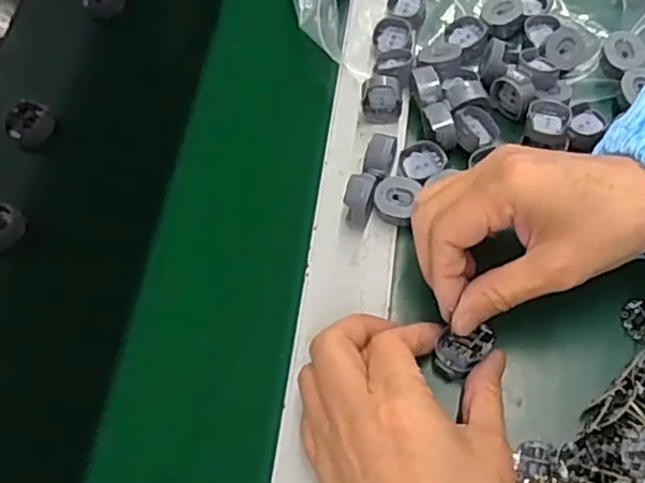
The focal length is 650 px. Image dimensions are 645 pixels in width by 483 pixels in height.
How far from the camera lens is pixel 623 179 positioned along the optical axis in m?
0.278

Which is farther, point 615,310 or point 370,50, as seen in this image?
point 370,50

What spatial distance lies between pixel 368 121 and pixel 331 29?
80 millimetres

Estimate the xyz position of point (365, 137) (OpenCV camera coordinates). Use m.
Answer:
(0.029, -0.065, 0.410)

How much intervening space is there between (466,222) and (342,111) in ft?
0.494

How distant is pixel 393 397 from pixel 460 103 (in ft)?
0.654

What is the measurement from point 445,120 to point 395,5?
113 millimetres

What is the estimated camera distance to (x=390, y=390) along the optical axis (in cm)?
26.9

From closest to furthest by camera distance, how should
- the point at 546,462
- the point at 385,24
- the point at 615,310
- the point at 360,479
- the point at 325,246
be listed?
1. the point at 360,479
2. the point at 546,462
3. the point at 615,310
4. the point at 325,246
5. the point at 385,24

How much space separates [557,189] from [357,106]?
0.573ft

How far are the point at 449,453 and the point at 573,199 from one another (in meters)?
0.121

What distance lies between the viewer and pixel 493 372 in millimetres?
310

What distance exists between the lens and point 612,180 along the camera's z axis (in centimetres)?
27.8

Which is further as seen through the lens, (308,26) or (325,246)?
(308,26)

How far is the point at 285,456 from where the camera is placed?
32.4cm

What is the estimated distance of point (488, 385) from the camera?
12.07 inches

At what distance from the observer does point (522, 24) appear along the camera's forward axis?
418 millimetres

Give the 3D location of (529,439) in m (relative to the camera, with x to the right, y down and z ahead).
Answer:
(0.102, 0.097, 0.309)

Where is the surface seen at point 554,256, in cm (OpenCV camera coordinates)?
(10.6, 0.7, 28.4)

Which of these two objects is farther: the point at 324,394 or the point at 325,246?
the point at 325,246

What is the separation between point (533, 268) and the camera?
29.0cm

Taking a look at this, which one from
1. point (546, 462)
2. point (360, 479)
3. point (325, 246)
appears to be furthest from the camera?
point (325, 246)

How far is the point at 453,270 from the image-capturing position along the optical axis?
0.307 metres
